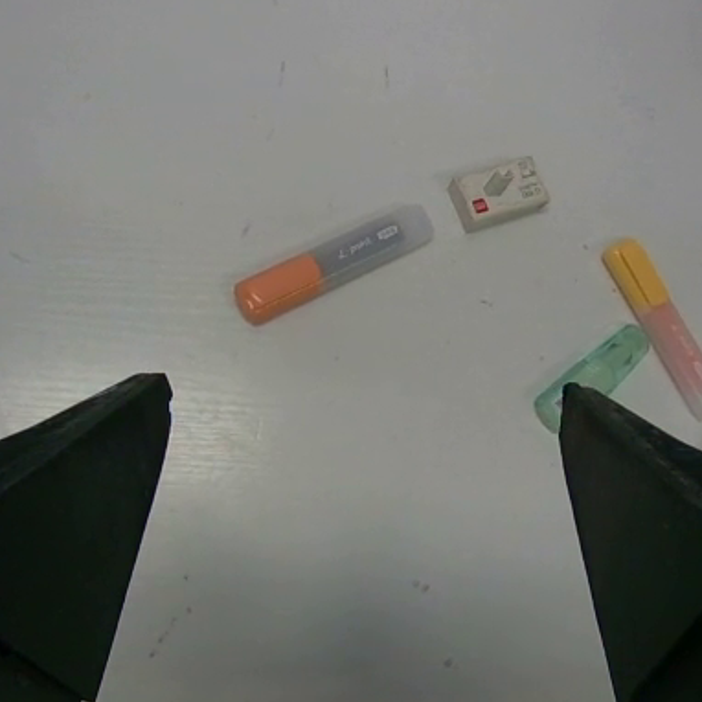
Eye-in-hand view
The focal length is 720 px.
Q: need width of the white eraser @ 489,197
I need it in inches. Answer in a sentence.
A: The width of the white eraser @ 489,197 is 1.3 in.
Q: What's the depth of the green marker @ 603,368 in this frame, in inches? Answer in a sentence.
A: Looking through the camera, the green marker @ 603,368 is about 16.3 in away.
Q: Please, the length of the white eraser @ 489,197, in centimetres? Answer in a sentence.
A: Based on the photo, the length of the white eraser @ 489,197 is estimated at 5.6 cm.
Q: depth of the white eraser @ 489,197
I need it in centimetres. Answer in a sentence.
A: The distance between the lens and the white eraser @ 489,197 is 42.3 cm.
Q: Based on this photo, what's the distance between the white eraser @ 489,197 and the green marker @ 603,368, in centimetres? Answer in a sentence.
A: The distance of the white eraser @ 489,197 from the green marker @ 603,368 is about 11.9 cm.
